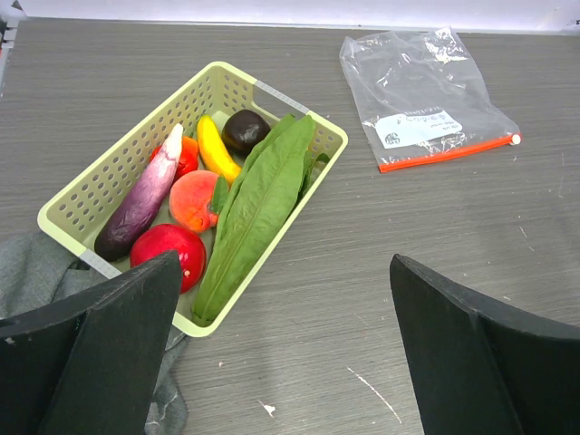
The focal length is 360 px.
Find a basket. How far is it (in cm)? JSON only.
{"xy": [220, 90], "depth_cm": 48.8}
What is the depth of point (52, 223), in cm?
34.2
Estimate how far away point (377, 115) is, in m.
0.571
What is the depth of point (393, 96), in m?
0.595
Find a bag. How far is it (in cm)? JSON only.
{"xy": [426, 108], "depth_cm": 59.6}
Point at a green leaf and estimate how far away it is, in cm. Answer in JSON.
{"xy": [220, 190], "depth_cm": 39.2}
